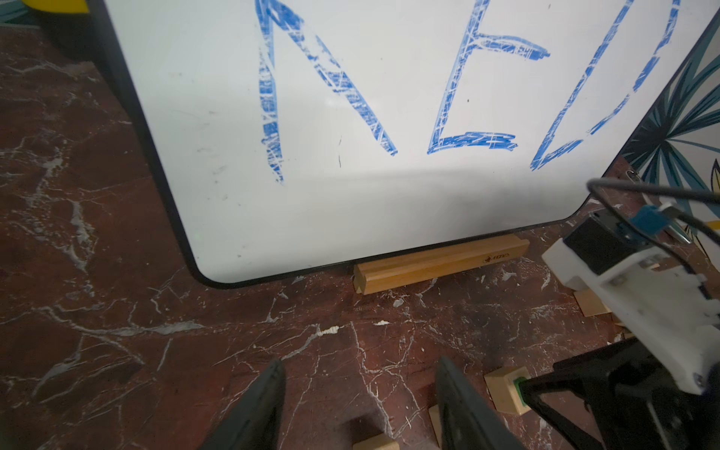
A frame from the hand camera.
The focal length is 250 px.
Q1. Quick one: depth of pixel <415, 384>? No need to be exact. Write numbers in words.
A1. two hundred thirty-seven millimetres

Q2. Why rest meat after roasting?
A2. Resting helps the meat hold on to its juices when it is cut.

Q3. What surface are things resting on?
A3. They are on a dark reddish-brown, marble-look surface with pale veins.

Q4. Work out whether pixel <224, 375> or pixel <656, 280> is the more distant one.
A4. pixel <224, 375>

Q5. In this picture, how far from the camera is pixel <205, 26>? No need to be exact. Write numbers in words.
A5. one hundred five millimetres

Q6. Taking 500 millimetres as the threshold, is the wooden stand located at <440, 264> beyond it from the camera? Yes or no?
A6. no

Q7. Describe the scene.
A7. A whiteboard with blue hand-drawn letters stands in a wooden holder on a dark red marbled surface. Several small wooden blocks lie nearby, and a black and white robot arm reaches in from the right, with its gripper at one of the blocks. Two dark, blurry gripper fingers show at the bottom edge.

